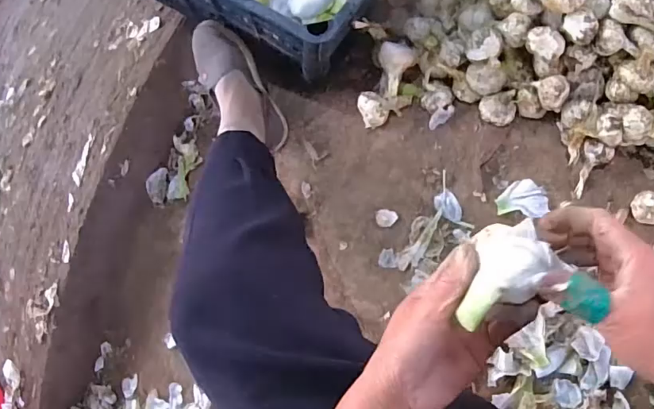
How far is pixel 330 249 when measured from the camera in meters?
0.708

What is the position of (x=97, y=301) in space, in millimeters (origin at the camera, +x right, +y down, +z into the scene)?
(-437, 154, 826)

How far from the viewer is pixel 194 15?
75.1 centimetres

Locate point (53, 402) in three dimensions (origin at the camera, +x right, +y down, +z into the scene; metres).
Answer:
(-0.572, 0.344, 0.804)

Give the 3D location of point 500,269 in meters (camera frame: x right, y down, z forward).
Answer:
(0.109, 0.040, 0.292)

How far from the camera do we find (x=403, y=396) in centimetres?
29.4

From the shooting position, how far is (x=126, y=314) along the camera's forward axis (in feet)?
2.765

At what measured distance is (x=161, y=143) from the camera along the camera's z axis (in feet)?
2.738

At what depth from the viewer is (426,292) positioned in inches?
11.98

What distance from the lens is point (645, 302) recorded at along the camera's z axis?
232mm

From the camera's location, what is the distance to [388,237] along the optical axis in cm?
66.8

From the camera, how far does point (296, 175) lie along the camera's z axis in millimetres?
746
